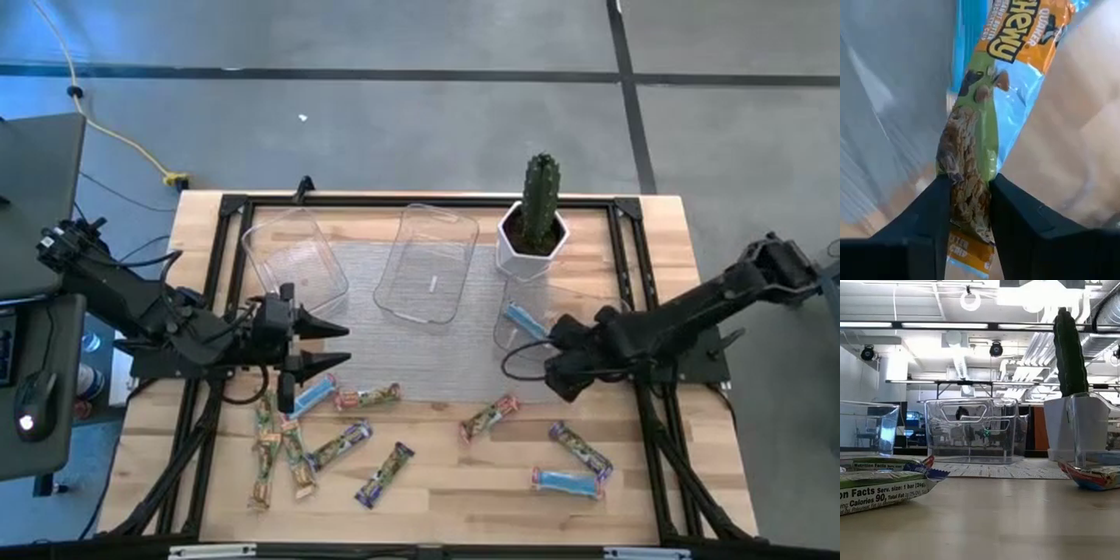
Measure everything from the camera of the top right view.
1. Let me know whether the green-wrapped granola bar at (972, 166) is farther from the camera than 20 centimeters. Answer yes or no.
No.
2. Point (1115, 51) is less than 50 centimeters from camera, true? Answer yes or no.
Yes.
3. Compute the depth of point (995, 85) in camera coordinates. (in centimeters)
Depth: 10.1 centimeters.
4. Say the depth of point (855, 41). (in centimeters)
The depth is 16.6 centimeters.
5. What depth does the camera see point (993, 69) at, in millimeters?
Its depth is about 104 millimeters.
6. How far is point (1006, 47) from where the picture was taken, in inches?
About 4.2 inches from the camera.
